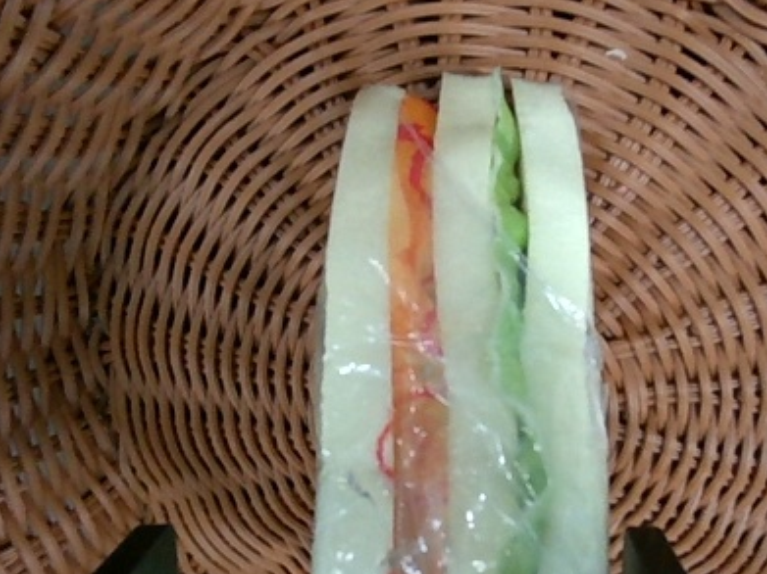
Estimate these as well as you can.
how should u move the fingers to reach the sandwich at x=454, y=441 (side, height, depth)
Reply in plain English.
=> Seen from the gripper's frame, the fingertips reach the sandwich at x=454, y=441 by moving 1.1cm right, 3.3cm up and 2.9cm back.
